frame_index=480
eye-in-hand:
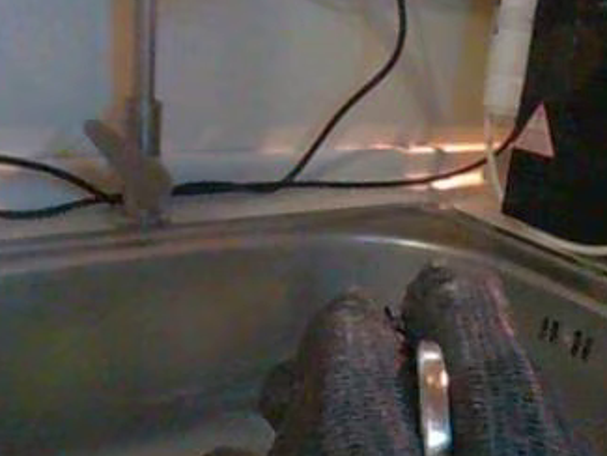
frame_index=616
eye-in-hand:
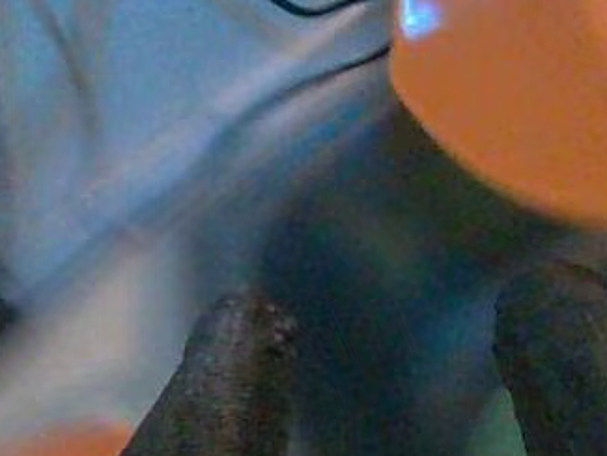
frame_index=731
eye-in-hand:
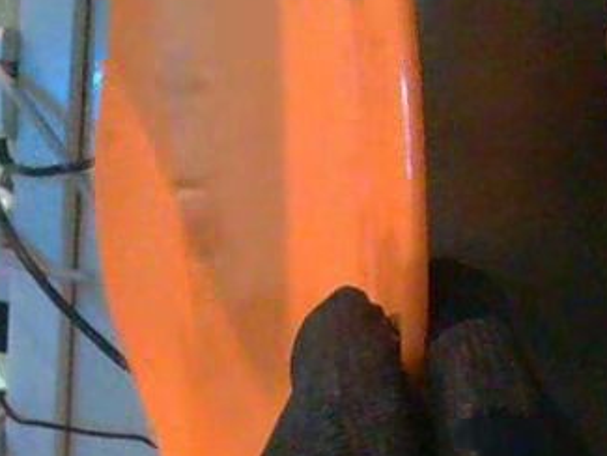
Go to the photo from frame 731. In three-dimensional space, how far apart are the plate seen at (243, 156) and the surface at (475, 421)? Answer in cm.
13.2
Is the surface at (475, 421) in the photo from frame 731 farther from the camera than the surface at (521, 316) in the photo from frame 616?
No
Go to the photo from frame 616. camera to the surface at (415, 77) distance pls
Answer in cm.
27.9
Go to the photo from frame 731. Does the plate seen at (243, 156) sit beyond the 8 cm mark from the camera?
Yes
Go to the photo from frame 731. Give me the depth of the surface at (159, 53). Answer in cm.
23.6
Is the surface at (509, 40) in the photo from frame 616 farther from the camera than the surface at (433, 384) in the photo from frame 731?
Yes
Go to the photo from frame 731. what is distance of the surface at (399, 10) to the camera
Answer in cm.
8.3
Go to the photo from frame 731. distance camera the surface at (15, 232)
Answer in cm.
51.3
